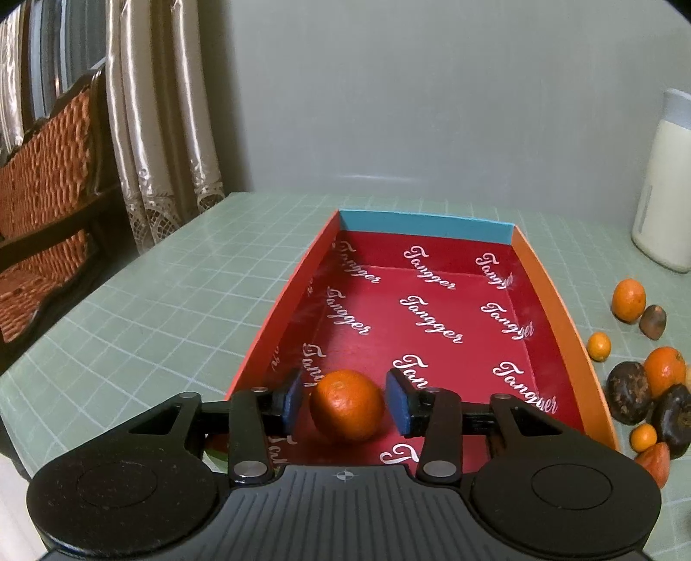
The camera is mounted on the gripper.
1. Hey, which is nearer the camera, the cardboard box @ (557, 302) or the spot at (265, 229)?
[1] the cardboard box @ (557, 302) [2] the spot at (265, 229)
[1] the cardboard box @ (557, 302)
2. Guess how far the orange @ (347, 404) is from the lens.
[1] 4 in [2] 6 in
[2] 6 in
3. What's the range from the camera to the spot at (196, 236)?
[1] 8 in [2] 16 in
[2] 16 in
